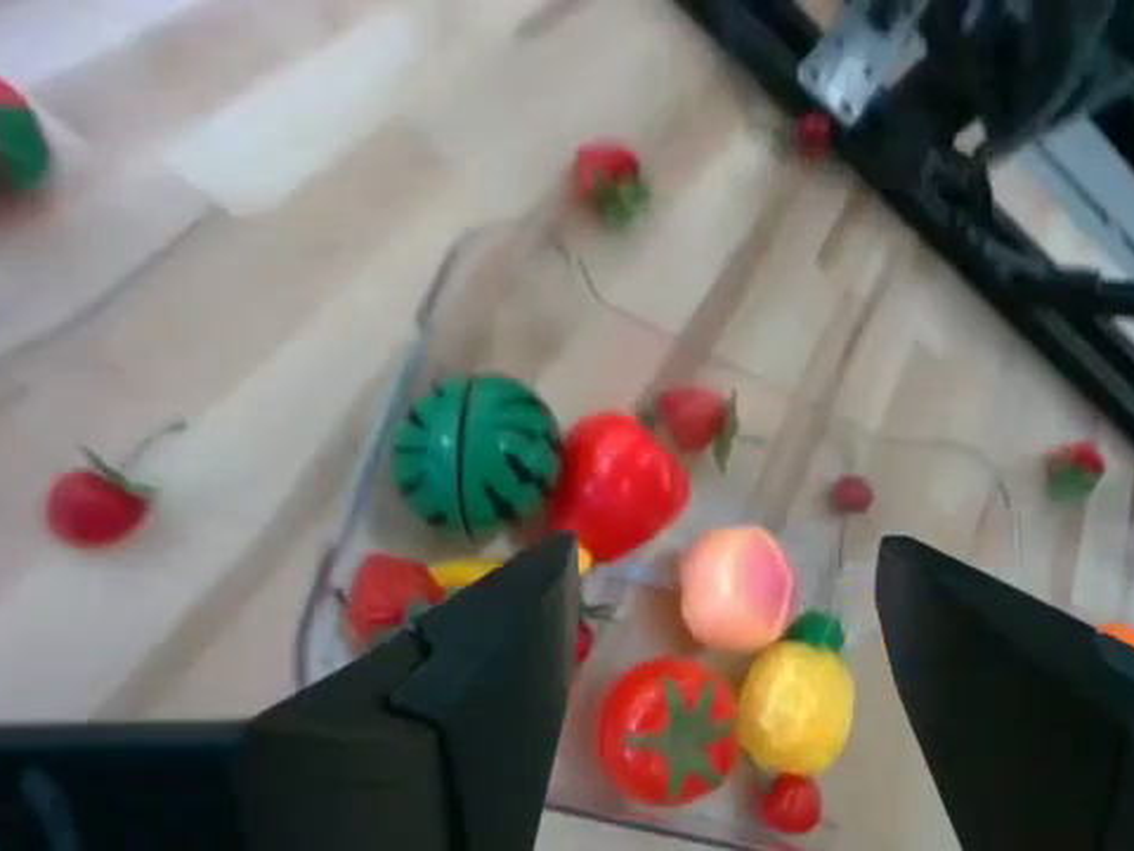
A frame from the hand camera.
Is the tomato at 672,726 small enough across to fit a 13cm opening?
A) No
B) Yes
B
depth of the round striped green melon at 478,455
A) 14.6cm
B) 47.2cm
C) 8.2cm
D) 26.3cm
D
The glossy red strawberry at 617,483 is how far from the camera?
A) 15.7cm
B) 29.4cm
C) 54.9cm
B
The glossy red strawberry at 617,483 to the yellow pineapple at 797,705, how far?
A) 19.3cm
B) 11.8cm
B
